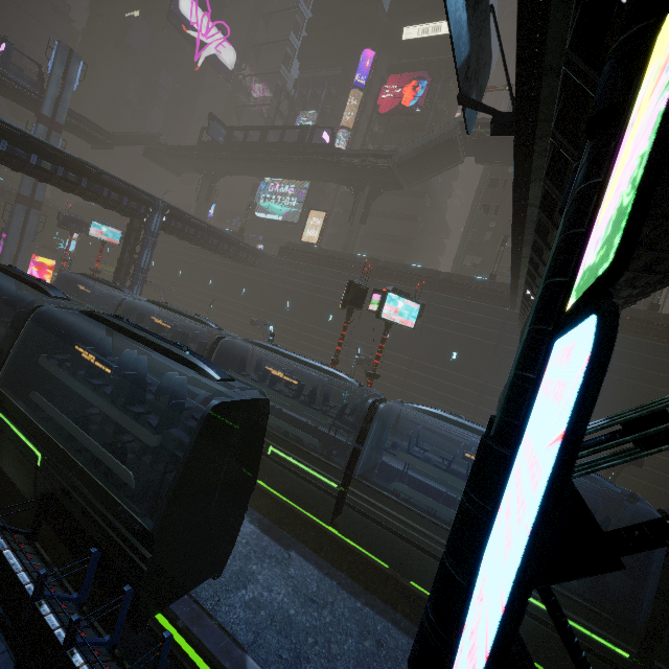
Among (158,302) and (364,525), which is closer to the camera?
(364,525)

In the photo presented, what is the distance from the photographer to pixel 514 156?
802 centimetres

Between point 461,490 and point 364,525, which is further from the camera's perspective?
point 461,490

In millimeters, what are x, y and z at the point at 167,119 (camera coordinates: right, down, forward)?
(-37445, -48244, 75125)

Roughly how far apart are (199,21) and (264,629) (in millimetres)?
82491

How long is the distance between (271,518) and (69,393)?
8.62m

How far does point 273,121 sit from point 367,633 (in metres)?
60.4

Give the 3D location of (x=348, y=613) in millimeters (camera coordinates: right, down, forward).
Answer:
(419, 8270, 9930)

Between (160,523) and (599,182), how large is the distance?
7.85 m

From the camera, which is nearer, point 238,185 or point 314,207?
point 314,207

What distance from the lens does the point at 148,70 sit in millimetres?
74375

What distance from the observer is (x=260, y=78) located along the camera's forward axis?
209 ft

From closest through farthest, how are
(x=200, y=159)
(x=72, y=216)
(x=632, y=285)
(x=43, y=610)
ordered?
(x=43, y=610) → (x=632, y=285) → (x=72, y=216) → (x=200, y=159)

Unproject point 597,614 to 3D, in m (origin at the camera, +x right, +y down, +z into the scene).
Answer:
(6.59, 7.01, 8.38)

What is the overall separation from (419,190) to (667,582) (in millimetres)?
42418

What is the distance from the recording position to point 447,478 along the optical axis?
10508 mm

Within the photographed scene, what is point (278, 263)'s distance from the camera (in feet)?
121

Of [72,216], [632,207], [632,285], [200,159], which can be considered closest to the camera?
[632,207]

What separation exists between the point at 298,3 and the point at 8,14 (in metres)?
69.9

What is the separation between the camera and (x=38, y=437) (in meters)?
8.73

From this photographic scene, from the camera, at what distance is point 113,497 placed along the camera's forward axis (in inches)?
274

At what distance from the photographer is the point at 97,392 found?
9.02 meters

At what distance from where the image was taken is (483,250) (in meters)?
36.5
